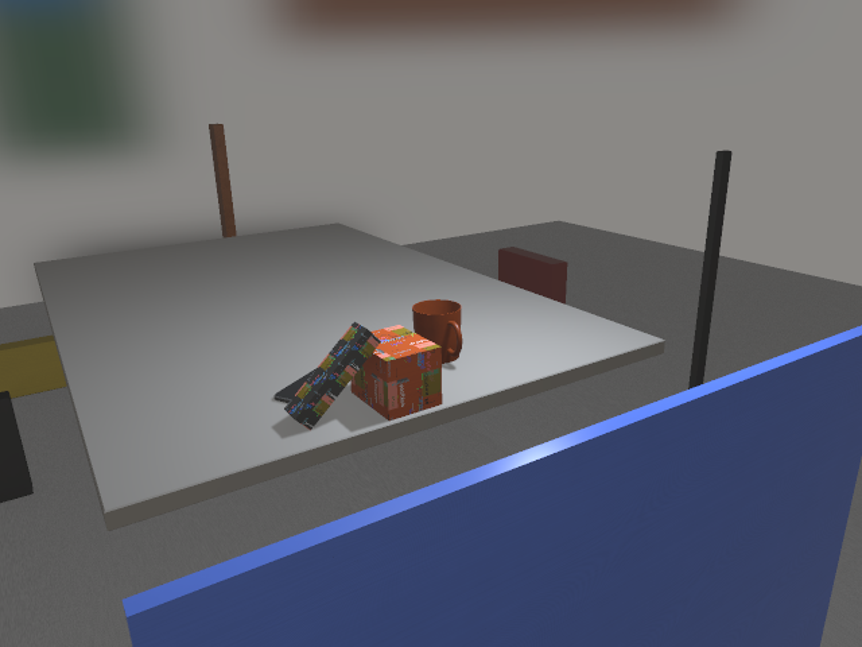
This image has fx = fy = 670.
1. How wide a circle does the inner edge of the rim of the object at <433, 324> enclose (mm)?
88 millimeters.
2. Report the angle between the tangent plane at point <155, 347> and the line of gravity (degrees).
90°.
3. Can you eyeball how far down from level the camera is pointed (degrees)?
19°.
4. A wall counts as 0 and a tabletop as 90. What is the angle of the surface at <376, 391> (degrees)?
0°.
